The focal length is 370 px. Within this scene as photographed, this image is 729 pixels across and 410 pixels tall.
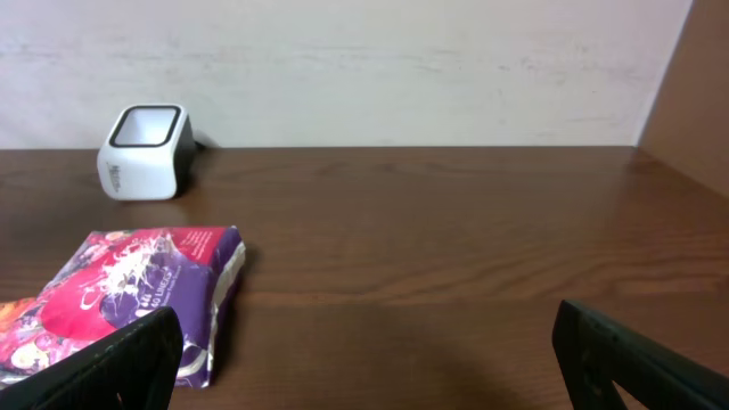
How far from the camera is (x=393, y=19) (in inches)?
19.99

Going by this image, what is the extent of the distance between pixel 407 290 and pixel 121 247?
0.237m

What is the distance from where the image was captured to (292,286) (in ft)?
1.102

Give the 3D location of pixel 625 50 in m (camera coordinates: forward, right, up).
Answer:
(0.550, 0.398, 0.230)

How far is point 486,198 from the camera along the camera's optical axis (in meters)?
0.477

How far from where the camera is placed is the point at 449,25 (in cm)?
51.6

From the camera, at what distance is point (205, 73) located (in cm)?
52.9

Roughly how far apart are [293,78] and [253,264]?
0.303m

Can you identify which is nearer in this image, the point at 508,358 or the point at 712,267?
the point at 508,358

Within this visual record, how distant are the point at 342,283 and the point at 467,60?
38.9cm

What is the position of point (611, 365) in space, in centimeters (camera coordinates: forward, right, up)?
(7.4, 5.1, -3.3)

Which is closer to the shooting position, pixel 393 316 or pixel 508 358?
pixel 508 358

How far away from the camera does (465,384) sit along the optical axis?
25.8 cm

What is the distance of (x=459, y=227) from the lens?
422 mm

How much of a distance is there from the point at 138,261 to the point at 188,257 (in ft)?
0.108

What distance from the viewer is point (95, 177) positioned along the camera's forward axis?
0.503 metres

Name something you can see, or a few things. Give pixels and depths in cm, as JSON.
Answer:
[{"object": "scanner", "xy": [146, 150], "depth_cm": 42.8}, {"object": "back wall", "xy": [365, 68], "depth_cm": 53.9}, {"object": "red packet", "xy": [137, 290], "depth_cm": 24.2}]

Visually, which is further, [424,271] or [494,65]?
[494,65]
